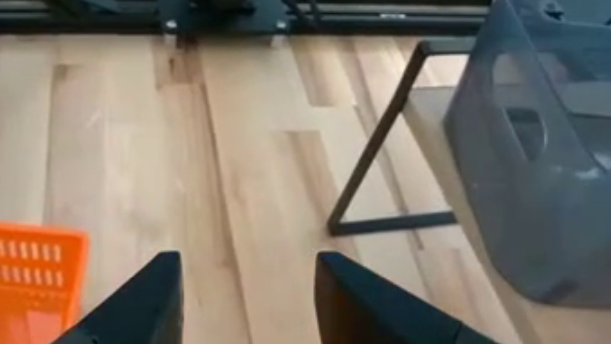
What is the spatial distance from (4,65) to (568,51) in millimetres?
440

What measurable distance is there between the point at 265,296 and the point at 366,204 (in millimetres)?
122

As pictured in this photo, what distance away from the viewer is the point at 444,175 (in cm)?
31.9

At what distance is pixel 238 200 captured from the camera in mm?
459

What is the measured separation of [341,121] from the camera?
0.54m

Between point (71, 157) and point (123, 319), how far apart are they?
411mm

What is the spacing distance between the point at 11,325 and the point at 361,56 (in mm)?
413

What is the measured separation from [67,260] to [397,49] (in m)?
0.41

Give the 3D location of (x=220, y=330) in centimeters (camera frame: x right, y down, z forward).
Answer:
(-5.7, 10.6, 38.8)

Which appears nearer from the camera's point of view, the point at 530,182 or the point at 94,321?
the point at 94,321

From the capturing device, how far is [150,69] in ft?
1.75

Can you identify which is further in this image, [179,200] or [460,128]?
[179,200]

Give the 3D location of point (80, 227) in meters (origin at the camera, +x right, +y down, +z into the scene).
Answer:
(-0.165, 0.041, 0.410)

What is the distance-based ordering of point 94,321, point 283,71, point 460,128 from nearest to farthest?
point 94,321 < point 460,128 < point 283,71

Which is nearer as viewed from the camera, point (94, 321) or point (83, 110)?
point (94, 321)

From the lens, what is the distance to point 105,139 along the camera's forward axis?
1.533ft

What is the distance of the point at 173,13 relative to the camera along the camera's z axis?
0.54 meters

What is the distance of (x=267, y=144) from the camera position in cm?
50.4

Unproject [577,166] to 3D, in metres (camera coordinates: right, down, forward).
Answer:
(0.097, -0.002, 0.233)

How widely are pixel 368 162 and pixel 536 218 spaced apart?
152 mm

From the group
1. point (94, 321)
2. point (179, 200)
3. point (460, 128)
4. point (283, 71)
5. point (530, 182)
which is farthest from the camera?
point (283, 71)

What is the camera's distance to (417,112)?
0.34 metres

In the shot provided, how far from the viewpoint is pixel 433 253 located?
0.47 m
